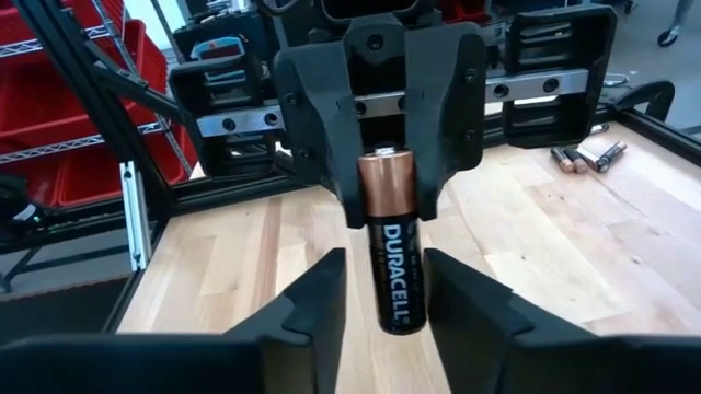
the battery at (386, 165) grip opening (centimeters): 1.3
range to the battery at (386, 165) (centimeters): 9.0
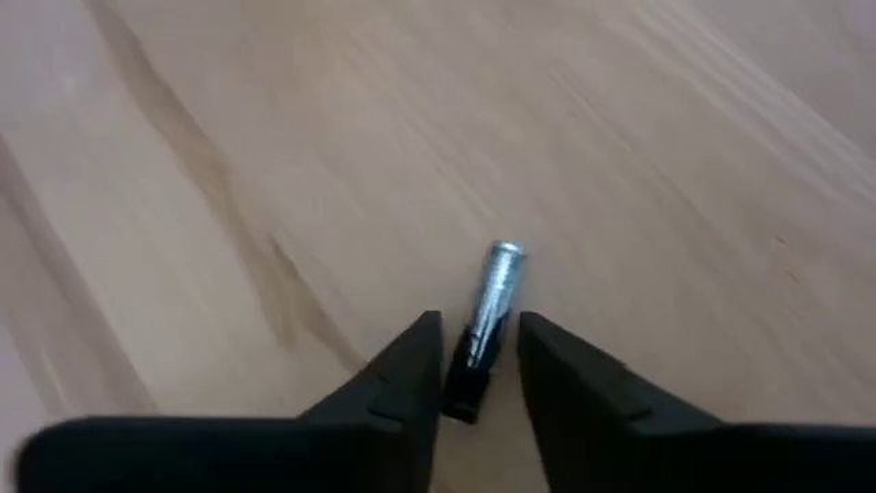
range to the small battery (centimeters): 10.7
